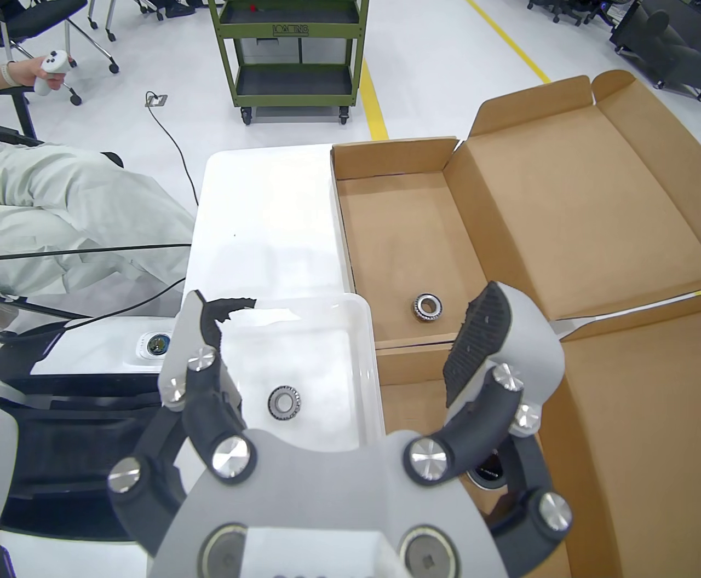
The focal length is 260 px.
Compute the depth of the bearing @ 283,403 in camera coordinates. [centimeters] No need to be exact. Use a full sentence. The bearing @ 283,403 lies at roughly 30 cm from the camera.
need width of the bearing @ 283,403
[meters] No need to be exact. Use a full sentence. The physical width of the bearing @ 283,403 comes out to 0.04 m.
